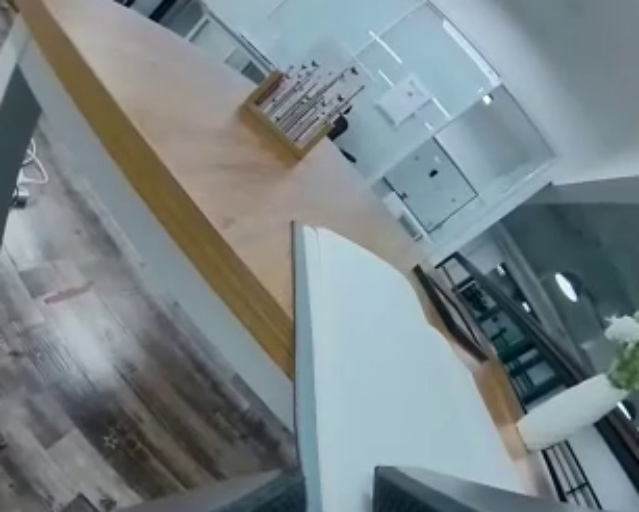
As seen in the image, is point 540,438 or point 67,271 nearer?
point 540,438

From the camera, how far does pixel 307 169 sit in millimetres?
412

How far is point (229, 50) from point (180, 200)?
416.3 centimetres

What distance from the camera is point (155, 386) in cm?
78.9

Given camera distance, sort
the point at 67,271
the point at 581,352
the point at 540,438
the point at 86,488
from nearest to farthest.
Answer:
the point at 540,438 → the point at 86,488 → the point at 67,271 → the point at 581,352

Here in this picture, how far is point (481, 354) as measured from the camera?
56.8 cm

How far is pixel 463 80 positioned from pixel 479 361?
3.426 m

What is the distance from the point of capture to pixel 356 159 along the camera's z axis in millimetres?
3368

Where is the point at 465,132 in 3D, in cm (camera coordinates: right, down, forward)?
(174.5, -157.2, 364.0)

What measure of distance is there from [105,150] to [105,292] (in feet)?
3.047

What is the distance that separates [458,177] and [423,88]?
4.637ft

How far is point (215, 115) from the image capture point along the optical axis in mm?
271

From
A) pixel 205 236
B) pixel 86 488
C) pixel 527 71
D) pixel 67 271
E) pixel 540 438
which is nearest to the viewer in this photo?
pixel 205 236

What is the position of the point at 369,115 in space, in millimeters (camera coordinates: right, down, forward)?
(508, -1493, 3267)

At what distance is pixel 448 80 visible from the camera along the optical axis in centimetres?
305.1

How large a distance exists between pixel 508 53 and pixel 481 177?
146.2cm

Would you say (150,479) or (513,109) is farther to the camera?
(513,109)

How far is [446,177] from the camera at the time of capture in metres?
4.134

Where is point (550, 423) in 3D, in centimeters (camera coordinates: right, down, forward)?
(38.7, 26.3, 39.7)

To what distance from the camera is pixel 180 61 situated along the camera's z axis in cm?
31.5

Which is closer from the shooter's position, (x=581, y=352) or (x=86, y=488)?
(x=86, y=488)

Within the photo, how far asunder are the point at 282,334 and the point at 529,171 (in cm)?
378.9

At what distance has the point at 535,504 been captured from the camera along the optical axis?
0.053 metres
